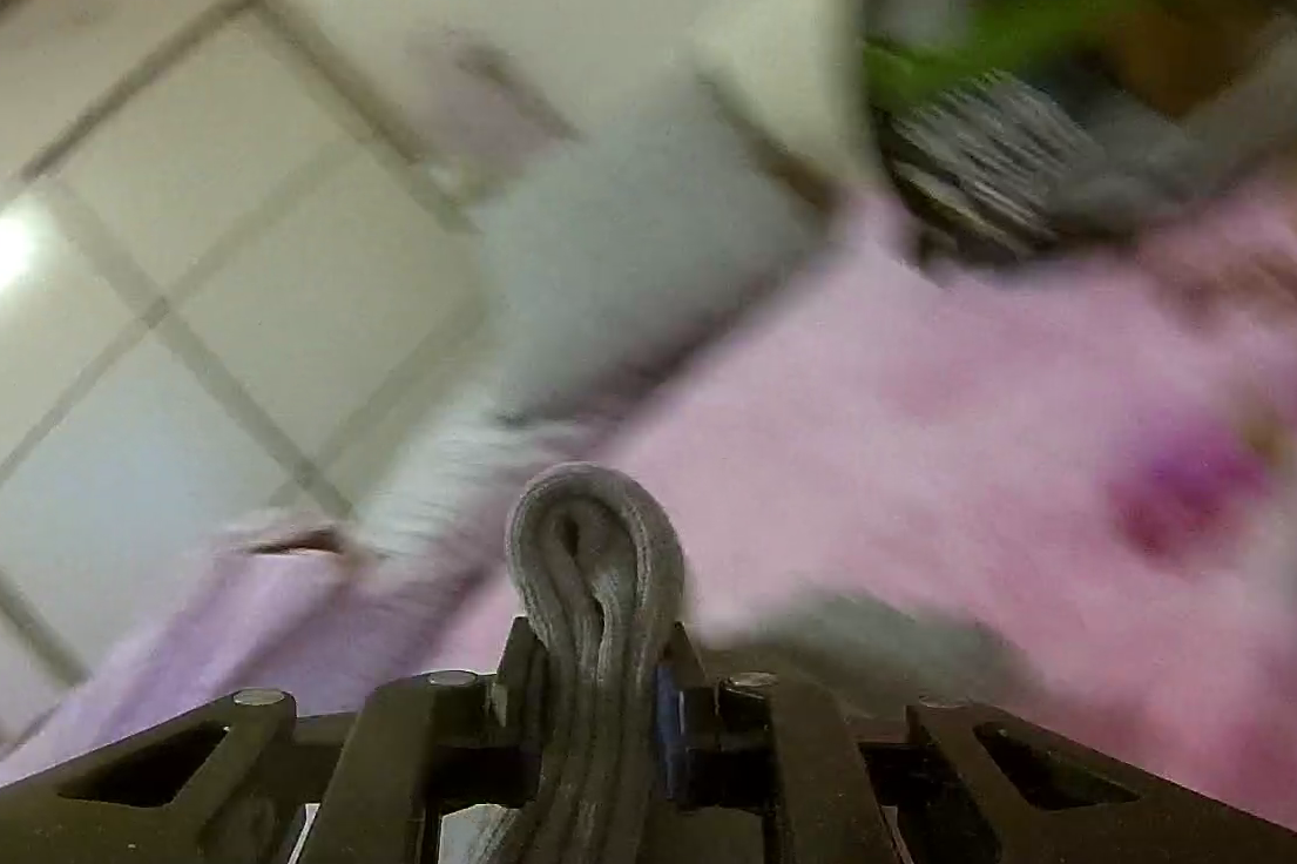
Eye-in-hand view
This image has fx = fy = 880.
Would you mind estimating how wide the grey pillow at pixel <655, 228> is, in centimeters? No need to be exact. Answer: approximately 34 centimeters
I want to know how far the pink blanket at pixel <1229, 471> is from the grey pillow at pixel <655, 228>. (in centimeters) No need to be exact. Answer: approximately 74 centimeters
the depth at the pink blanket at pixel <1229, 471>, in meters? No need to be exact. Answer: approximately 0.19 meters
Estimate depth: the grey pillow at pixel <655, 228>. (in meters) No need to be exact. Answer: approximately 0.89 meters
